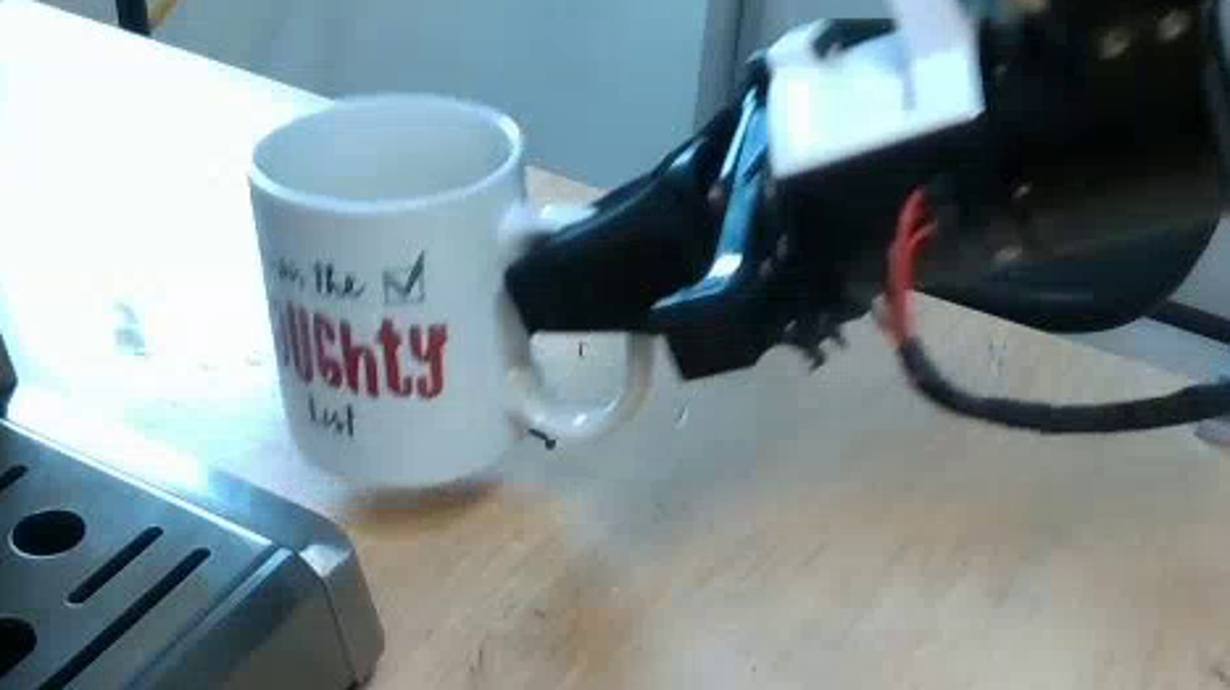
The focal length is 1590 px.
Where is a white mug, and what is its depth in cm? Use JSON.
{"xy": [359, 351], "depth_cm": 45.9}
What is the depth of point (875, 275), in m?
0.388
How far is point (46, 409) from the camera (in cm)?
46.6
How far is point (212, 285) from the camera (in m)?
0.615
